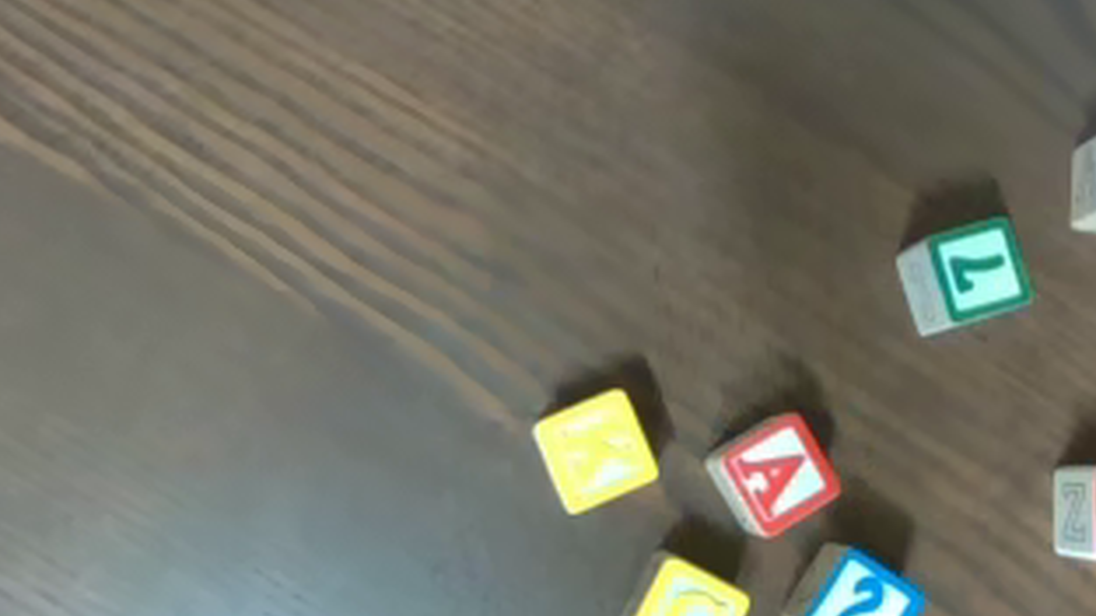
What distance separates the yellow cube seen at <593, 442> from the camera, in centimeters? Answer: 34.9 centimeters from the camera.
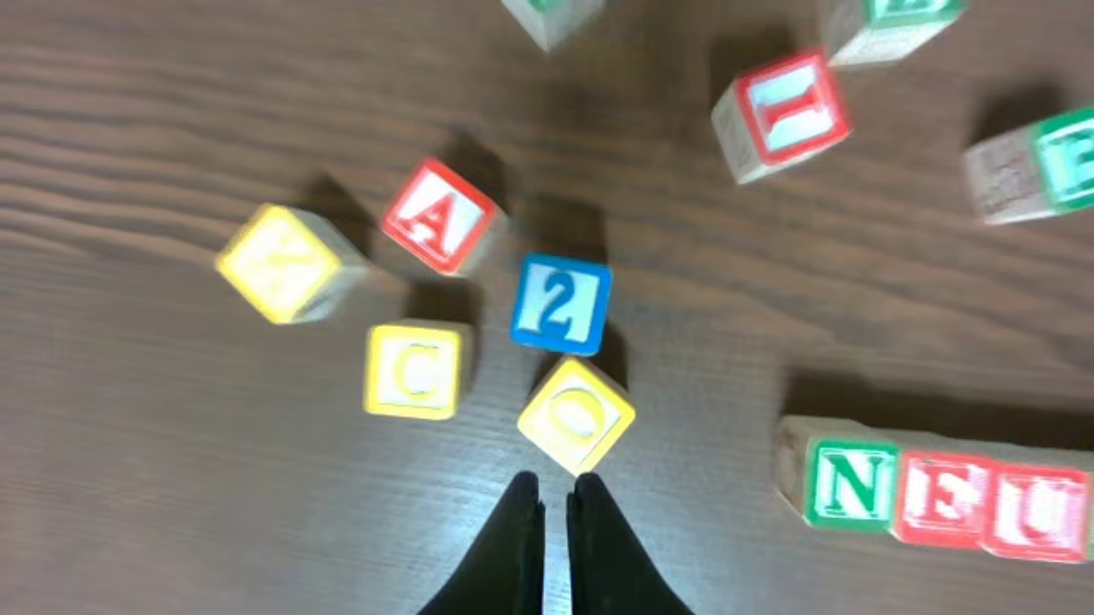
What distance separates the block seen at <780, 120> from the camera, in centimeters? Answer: 17.8 centimeters from the camera.
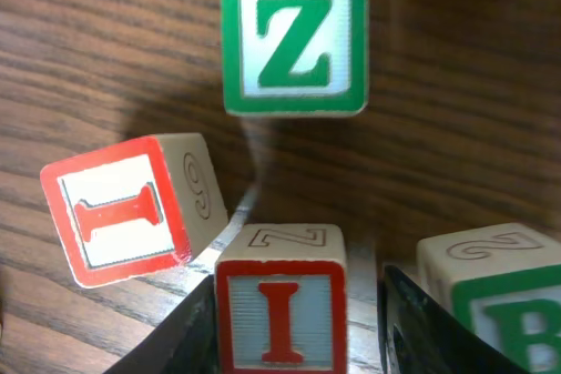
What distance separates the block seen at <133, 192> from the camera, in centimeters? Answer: 8.0 centimeters from the camera.
